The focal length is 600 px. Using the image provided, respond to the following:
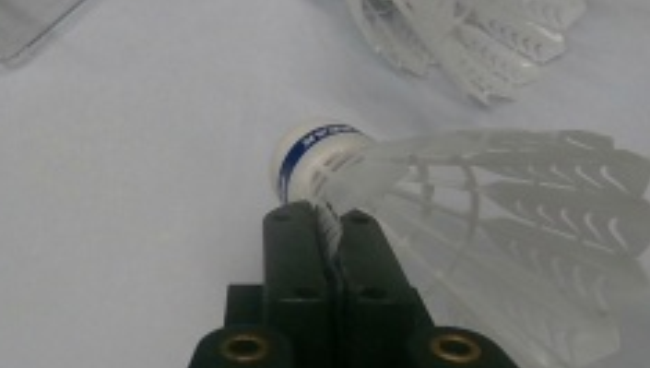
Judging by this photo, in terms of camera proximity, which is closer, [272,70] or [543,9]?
[543,9]

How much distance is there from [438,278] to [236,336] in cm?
6.6

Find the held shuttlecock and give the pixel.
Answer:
(485,203)

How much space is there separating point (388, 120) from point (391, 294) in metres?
0.131

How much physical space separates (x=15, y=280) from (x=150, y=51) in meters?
0.107

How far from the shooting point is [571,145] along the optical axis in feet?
0.421

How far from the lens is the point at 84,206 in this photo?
20.7cm

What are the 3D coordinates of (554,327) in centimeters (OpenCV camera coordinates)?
(4.9, 3.1, 13.1)

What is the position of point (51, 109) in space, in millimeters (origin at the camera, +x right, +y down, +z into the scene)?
(-111, -30, 238)

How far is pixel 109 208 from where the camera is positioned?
205 mm

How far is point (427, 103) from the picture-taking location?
206 millimetres

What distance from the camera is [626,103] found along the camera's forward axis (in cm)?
19.3

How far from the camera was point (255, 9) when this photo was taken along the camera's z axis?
248 millimetres

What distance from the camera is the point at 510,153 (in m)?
0.128

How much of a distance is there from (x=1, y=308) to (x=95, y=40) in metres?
0.124

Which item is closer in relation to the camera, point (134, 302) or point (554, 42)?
point (134, 302)

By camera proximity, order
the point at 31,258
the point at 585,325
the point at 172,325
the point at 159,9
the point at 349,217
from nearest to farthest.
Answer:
1. the point at 349,217
2. the point at 585,325
3. the point at 172,325
4. the point at 31,258
5. the point at 159,9

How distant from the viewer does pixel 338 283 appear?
0.088 metres
